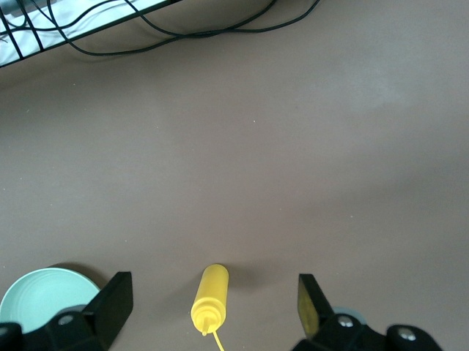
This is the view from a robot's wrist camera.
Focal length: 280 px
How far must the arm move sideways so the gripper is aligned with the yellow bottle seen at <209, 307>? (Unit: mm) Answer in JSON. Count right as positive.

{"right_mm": -23}

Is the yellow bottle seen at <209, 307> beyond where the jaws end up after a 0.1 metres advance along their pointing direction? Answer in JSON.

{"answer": true}

